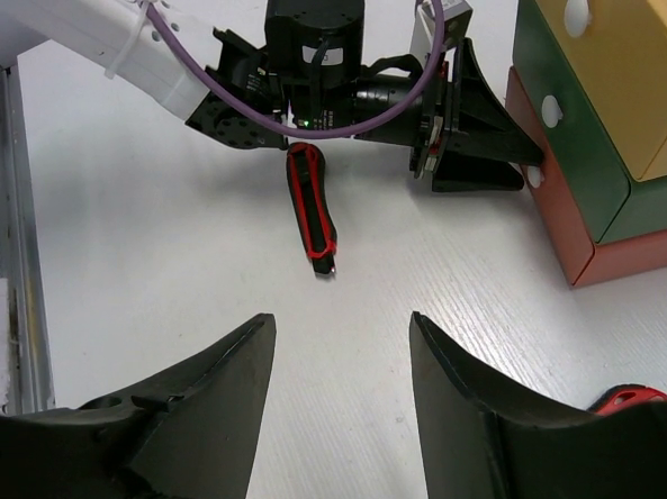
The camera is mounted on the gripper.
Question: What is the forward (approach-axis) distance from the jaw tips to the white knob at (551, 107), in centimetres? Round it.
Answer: Around 20 cm forward.

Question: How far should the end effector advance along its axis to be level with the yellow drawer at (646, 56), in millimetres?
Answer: Around 119 mm to go.

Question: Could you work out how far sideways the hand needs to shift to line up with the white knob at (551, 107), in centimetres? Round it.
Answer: It's 14 cm right.

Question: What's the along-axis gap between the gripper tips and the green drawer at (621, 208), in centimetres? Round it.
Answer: Around 11 cm to go.

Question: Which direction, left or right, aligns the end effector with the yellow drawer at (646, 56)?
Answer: Right, that's it.

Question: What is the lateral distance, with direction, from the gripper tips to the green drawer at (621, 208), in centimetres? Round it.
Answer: Roughly 16 cm right for the green drawer at (621, 208).

